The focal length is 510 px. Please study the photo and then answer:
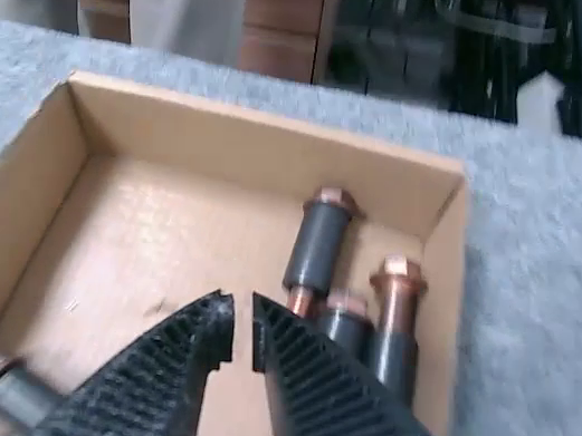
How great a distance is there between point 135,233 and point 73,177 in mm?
35

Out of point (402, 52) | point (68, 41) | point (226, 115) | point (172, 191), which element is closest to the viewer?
point (226, 115)

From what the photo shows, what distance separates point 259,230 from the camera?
7.83 inches

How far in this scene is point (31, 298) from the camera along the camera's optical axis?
180 millimetres

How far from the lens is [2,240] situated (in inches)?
6.63

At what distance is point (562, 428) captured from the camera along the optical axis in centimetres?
17.4

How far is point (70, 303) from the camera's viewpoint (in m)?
0.181

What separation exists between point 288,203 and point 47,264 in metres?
0.094

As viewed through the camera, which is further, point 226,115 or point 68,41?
point 68,41

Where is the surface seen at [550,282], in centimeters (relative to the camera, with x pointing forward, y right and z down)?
(19.8, 9.9, 2.5)

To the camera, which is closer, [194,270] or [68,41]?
[194,270]

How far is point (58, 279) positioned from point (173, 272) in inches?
1.65

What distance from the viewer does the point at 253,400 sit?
169 millimetres

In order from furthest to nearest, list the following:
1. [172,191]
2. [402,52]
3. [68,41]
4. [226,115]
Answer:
[402,52] > [68,41] > [172,191] > [226,115]

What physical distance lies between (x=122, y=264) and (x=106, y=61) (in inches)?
3.89

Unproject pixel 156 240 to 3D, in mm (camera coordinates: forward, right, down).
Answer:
(195, -52, 9)

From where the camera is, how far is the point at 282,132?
174 mm

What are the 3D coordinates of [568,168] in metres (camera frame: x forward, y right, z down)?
(0.222, 0.118, -0.021)

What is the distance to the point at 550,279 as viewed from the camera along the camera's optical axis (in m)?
0.199

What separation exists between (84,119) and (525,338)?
18.4 cm

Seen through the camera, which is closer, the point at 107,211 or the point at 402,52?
the point at 107,211

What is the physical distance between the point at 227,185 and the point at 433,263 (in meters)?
0.086

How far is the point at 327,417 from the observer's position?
3.29 inches
